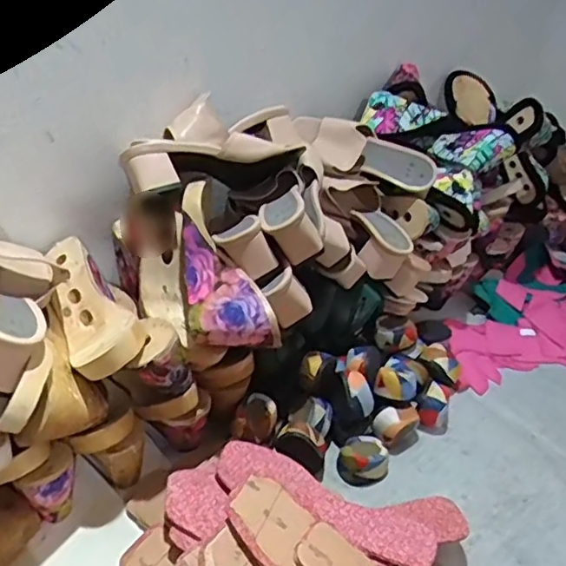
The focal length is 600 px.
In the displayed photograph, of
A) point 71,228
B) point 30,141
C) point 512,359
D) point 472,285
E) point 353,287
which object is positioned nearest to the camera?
point 30,141

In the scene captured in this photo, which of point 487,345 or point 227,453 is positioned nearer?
point 227,453

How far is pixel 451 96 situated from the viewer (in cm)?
99.5

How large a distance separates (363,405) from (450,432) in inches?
5.61

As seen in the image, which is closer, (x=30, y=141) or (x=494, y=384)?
(x=30, y=141)

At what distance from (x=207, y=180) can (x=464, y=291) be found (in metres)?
0.545

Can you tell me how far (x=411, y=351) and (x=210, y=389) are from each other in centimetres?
31.7

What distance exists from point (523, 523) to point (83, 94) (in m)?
0.700

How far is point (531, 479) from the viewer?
0.748 meters

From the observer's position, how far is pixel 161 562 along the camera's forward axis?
1.940 ft

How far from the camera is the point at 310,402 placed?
74.6 centimetres

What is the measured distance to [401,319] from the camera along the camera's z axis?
0.873 metres

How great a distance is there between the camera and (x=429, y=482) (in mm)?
727

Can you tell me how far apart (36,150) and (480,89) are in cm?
67.8

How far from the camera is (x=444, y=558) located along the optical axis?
0.644 m

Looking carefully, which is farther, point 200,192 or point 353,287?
point 353,287

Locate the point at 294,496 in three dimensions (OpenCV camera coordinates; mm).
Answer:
(12, 225, 631)

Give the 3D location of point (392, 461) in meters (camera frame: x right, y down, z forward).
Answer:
(0.138, 0.223, 0.747)

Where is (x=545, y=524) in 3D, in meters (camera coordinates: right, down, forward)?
(0.307, 0.283, 0.698)

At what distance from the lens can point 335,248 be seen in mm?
747

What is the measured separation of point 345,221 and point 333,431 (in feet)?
0.940

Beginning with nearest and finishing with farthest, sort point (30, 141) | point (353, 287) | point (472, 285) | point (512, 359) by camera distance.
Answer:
point (30, 141)
point (353, 287)
point (512, 359)
point (472, 285)

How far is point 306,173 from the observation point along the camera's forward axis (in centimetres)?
78.3
